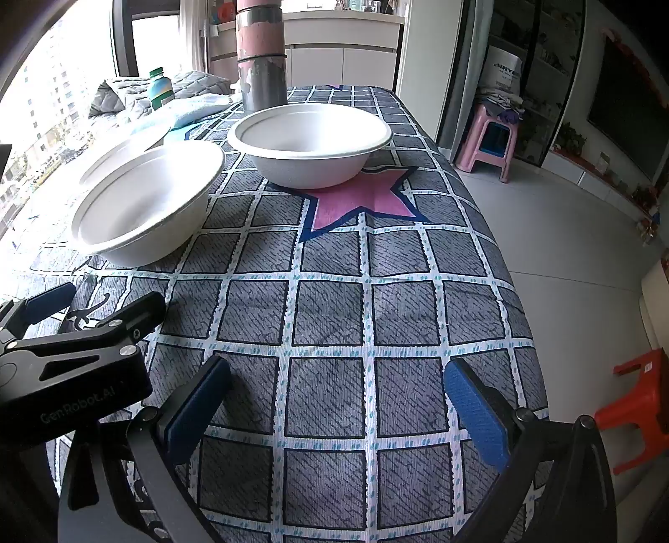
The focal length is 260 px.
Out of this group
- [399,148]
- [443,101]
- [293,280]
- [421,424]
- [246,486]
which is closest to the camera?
[246,486]

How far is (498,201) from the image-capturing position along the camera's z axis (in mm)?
1408

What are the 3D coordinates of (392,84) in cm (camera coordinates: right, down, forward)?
(40.3, -145.5, 142.2)

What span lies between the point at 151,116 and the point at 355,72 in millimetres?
1594

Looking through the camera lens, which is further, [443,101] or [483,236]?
[443,101]

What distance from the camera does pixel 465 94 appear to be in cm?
124.1

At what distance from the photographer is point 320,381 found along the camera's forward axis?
137mm

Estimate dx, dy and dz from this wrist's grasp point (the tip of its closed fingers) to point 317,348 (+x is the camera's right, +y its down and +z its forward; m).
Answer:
(-0.013, 0.001, 0.019)

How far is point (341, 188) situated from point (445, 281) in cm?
13.4

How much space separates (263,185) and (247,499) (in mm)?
259

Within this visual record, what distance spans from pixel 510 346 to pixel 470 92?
190.7cm

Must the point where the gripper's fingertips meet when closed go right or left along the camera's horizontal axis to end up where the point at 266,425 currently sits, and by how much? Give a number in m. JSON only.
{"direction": "left", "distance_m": 0.039}

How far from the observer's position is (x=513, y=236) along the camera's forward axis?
3.981 ft

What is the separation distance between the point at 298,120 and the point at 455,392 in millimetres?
312

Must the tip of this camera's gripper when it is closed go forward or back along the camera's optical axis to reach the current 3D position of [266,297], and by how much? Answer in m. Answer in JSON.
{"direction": "forward", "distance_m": 0.038}

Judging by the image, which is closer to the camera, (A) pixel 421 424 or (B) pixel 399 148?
(A) pixel 421 424

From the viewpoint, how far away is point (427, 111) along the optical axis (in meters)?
1.44

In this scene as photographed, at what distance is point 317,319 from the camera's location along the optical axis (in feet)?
0.52

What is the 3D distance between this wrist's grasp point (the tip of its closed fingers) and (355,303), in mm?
46

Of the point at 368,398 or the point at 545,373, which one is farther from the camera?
the point at 545,373

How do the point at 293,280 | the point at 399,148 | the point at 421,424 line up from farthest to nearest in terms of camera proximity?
the point at 399,148 > the point at 293,280 > the point at 421,424

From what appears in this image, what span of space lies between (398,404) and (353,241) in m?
0.12

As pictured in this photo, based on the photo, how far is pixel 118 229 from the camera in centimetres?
18.9

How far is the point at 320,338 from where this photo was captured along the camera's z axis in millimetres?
152

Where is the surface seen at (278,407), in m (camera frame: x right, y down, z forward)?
(-0.032, 0.066, 0.128)

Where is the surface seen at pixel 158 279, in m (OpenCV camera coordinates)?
(-0.143, -0.005, 0.171)

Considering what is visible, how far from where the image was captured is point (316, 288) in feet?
0.56
